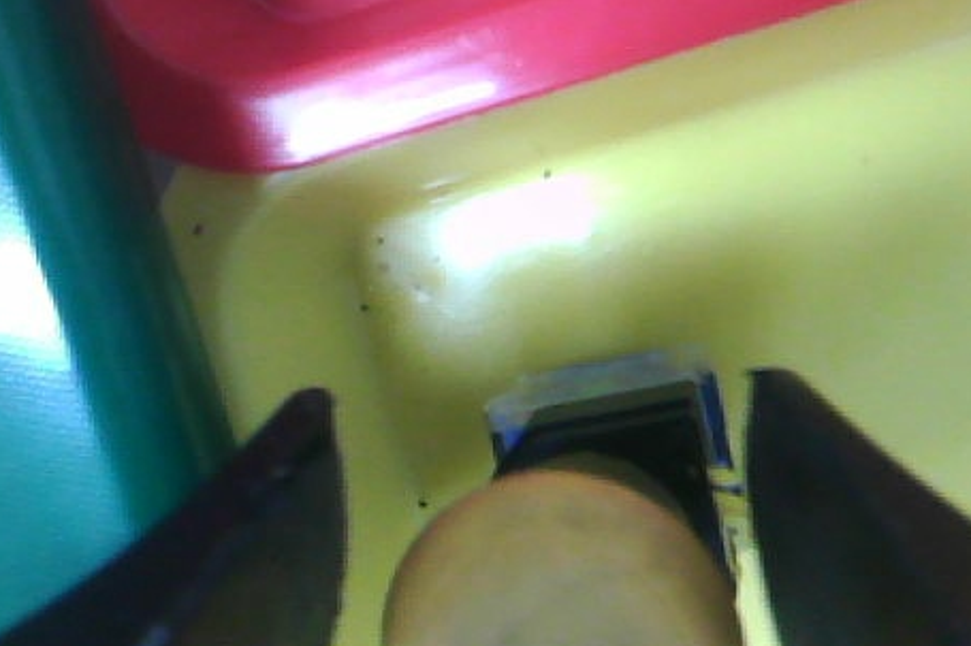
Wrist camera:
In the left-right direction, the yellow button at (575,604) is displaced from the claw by 0.2 centimetres to the right.
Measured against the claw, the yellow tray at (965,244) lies right.
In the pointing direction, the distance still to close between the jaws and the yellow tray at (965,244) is 6.3 centimetres.
